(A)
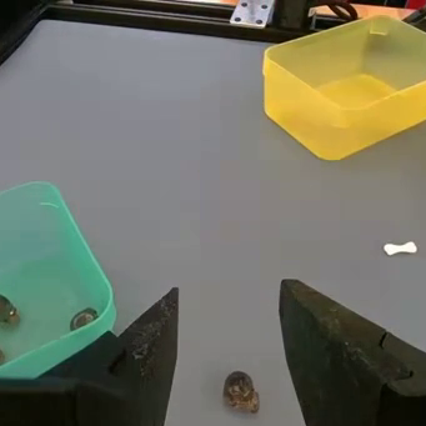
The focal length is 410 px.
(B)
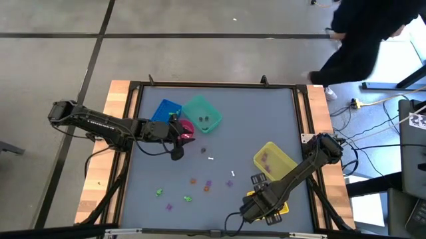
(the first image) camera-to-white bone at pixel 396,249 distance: 13 inches.
